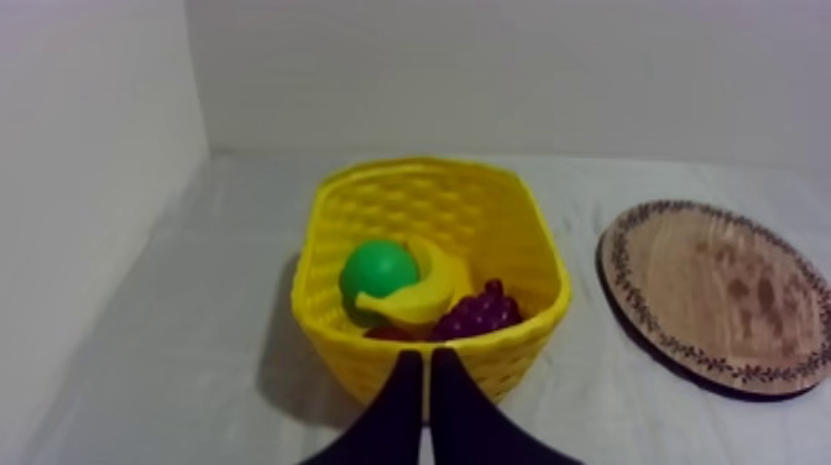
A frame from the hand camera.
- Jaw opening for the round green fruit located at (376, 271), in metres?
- 0.064 metres
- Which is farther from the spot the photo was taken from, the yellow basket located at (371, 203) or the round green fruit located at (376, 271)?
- The yellow basket
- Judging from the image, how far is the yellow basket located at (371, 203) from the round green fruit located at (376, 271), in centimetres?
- 8.7 centimetres
